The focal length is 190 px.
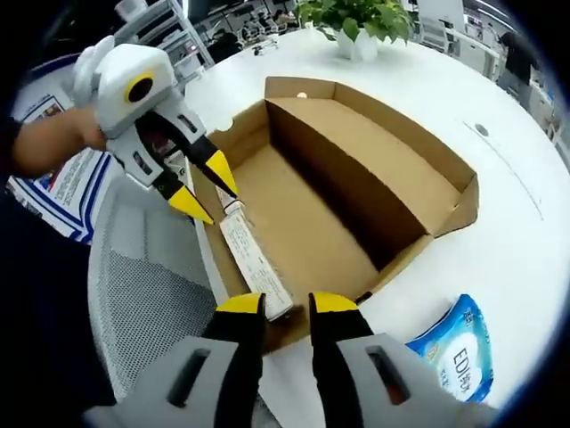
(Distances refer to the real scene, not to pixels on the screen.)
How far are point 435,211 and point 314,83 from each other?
0.29 metres

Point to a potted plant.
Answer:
(356, 18)

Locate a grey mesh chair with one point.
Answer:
[142,303]

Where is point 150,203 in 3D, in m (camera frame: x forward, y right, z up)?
(0.280, -0.250, 0.013)

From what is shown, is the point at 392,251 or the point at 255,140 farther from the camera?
the point at 255,140

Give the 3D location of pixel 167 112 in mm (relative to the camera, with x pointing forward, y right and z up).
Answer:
(135, -113, 94)

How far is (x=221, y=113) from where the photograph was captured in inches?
19.46

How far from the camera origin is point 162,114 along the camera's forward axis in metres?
0.13

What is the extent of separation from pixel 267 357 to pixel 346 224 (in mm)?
191

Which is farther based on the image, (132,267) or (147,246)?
(147,246)

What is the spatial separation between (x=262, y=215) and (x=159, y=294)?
0.19 m

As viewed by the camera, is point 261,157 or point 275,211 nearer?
point 275,211

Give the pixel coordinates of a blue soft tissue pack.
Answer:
(454, 352)

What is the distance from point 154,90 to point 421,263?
316mm

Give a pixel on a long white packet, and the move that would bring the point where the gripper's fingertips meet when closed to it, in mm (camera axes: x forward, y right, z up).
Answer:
[254, 267], offset (38, -40, 3)

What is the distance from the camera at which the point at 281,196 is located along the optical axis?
26.8 centimetres

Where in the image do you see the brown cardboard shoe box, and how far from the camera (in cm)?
(374, 169), 15.0 cm

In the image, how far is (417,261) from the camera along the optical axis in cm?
17.3

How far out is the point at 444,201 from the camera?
0.14 metres

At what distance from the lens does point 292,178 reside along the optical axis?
10.91 inches

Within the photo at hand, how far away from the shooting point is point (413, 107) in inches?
11.06

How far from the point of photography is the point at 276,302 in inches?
5.67
